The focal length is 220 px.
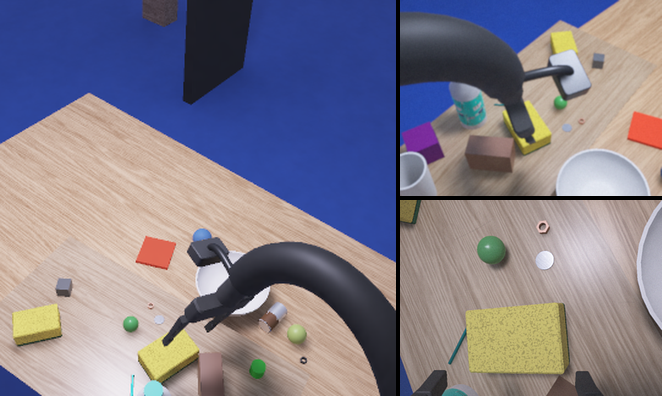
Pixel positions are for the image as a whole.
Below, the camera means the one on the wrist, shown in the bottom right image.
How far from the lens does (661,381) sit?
208mm

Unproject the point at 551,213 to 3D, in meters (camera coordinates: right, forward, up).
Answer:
(0.023, 0.247, 0.096)

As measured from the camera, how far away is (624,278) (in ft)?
0.725

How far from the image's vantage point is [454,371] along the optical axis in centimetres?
28.3

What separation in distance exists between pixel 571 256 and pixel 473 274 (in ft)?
0.411

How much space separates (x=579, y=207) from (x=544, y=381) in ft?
0.642

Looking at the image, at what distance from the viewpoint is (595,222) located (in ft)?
0.765

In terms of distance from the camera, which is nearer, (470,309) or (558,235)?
(558,235)

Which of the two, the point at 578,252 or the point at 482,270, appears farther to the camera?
the point at 482,270

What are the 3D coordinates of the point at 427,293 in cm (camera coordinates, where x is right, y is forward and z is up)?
(-14.2, 30.0, 0.7)

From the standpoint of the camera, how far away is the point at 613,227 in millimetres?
227

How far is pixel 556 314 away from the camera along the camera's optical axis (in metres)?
0.203

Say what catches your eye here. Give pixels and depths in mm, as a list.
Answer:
- coin (544, 260): 246 mm
- nut (541, 224): 246 mm
- sponge (518, 339): 214 mm
- ball (491, 249): 236 mm

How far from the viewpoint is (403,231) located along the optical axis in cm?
31.7

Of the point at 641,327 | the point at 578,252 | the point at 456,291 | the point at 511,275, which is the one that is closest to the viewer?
the point at 641,327

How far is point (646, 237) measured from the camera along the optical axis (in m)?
0.173

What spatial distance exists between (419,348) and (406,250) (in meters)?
0.142

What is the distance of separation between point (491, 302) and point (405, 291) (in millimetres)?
140
